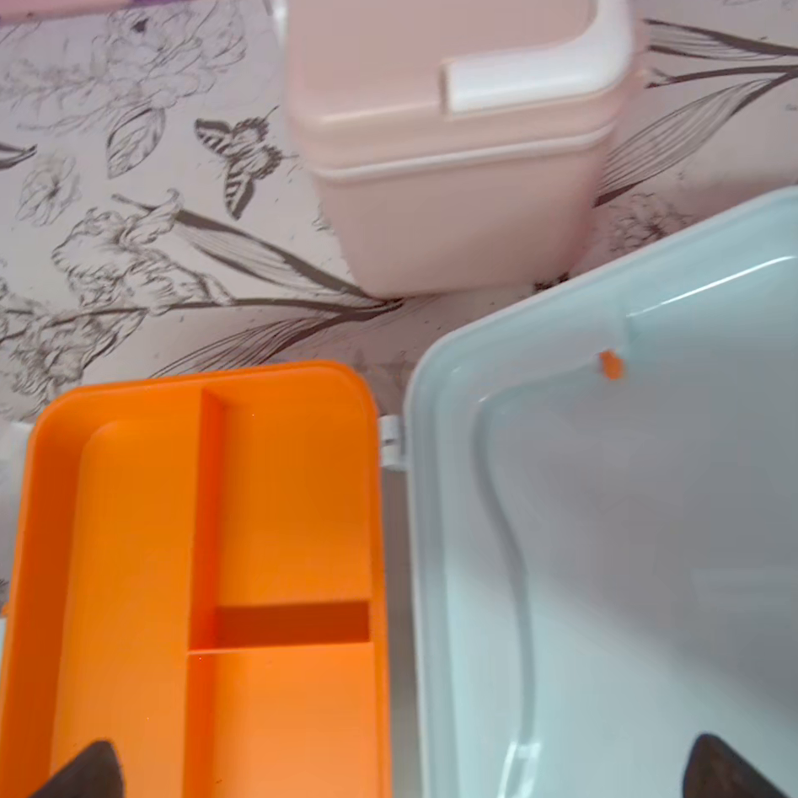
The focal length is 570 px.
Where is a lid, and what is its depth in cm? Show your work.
Position in the image: (439, 57)
Opposite edges: (286, 61), (634, 61)
Span in pixels = 634 - 286 = 348 px
Real span ~ 15.0 cm
Distance = focal length * real span / span in pixels = 570 * 15.0 / 348 = 24.6 cm
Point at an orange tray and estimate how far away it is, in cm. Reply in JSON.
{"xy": [197, 595], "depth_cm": 23.8}
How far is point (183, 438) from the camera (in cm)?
26.4
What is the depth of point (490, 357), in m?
0.225
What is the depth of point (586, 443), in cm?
20.3
